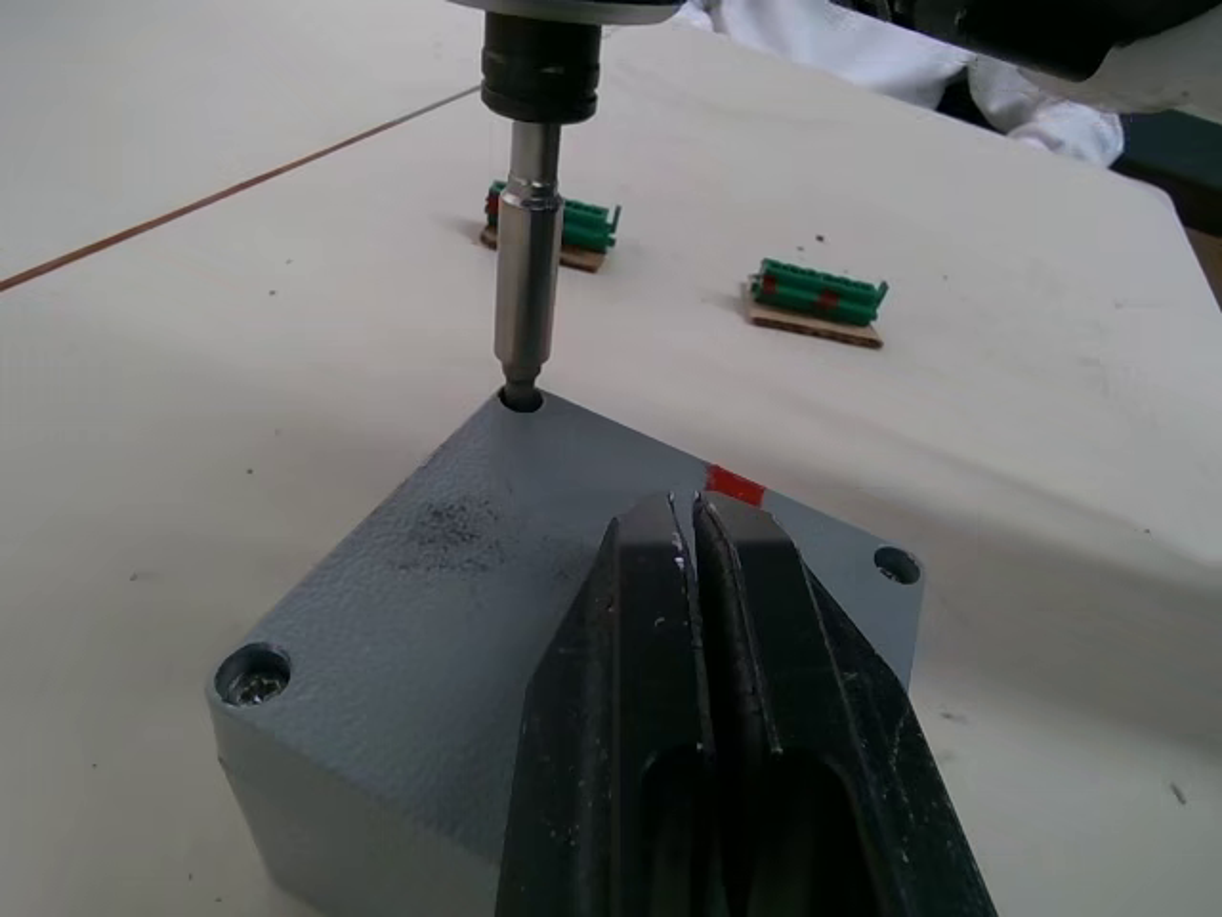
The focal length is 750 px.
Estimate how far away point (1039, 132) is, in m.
0.928
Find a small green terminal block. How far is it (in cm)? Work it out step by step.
Location: (791, 287)
Edges: (750, 280), (879, 307)
Span in pixels = √((879 − 750)² + (307 − 280)²) = 132 px
Physical span ≈ 5.0 cm
Depth = focal length × physical span / span in pixels = 750 × 5.0 / 132 = 28.4 cm
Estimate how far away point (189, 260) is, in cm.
22.0
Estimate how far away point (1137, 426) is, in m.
0.283
